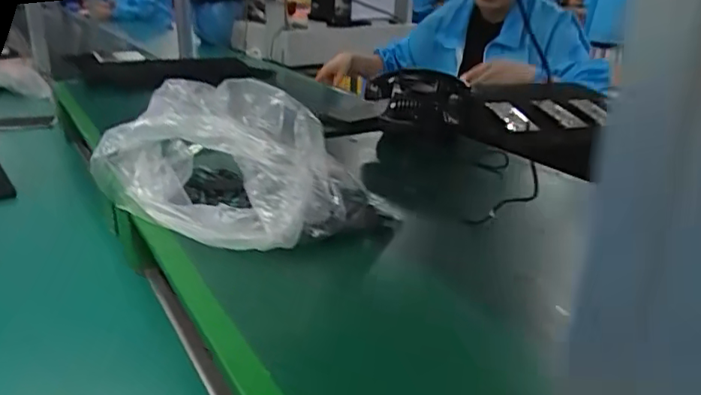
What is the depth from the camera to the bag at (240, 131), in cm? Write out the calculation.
Edge pixels: (96, 184), (362, 186)
Actual size across the line of sight ~ 26.4 cm
Apparent size = sqrt((362 - 96)**2 + (186 - 184)**2) = 266 px
Focal length ~ 580 px
Distance = focal length * actual size / apparent size = 580 * 26.4 / 266 = 57.6 cm
